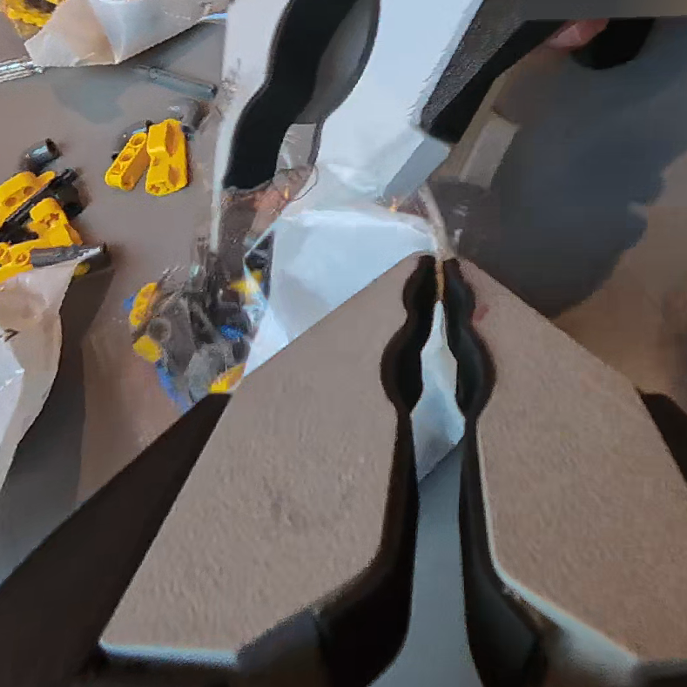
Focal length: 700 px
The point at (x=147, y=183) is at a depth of 27 centimetres.
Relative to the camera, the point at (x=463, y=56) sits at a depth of 14 centimetres.
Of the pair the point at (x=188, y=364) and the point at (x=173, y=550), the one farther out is the point at (x=188, y=364).
